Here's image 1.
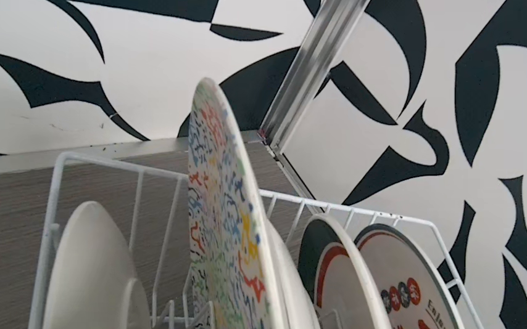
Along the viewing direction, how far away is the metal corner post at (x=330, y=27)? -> roughly 51.7 cm
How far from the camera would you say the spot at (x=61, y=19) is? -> roughly 36.6 cm
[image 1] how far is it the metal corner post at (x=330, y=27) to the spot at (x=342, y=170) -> roughly 16.6 cm
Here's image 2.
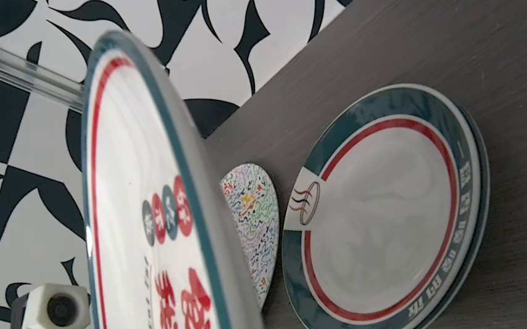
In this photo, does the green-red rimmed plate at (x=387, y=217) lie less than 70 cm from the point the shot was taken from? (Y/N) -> Y
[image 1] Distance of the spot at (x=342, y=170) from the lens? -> roughly 55.8 cm
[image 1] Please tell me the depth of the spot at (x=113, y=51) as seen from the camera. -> roughly 41.1 cm
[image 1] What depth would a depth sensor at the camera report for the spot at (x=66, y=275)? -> roughly 15.8 cm
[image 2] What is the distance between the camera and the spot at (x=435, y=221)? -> roughly 28.3 cm
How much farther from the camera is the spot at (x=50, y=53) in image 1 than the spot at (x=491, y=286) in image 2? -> 13.2 cm
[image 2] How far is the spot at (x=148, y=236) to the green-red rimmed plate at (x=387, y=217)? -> roughly 22.0 cm
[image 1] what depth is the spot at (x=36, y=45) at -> roughly 36.8 cm
